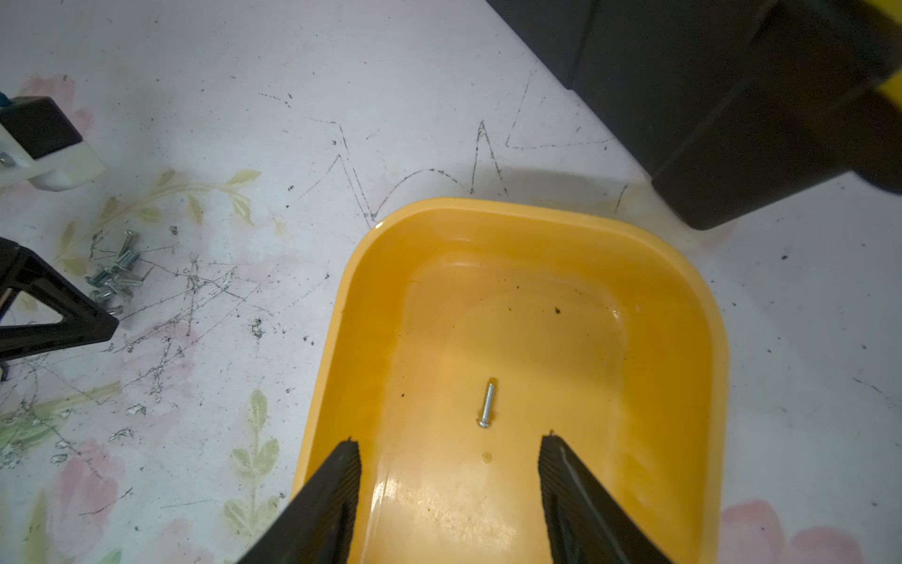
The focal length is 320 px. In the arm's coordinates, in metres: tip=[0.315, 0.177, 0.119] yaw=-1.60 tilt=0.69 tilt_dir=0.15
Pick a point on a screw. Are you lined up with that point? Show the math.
Screw: pixel (484, 421)
Where the gripper would land if lowered straight down: (470, 402)
Error right in the image: about 0.008 m
Error up in the image: about -0.009 m
Image right, in the arm's axes = (cos(yaw), sin(yaw)) = (cos(-1.60), sin(-1.60)) = (-0.029, -1.000)
Image up, in the arm's axes = (-sin(yaw), cos(yaw)) = (1.000, -0.029)
Move = error right * image right + error up * image up = 0.008 * (-0.029, -1.000) + (-0.009) * (1.000, -0.029) = (-0.009, -0.008) m
Target = tip + move = (0.315, 0.177) + (-0.009, -0.008) = (0.306, 0.169) m
Length of the move = sqrt((-0.009)^2 + (-0.008)^2) = 0.012 m
Lined up (within 0.02 m)? 0.012 < 0.02, so yes
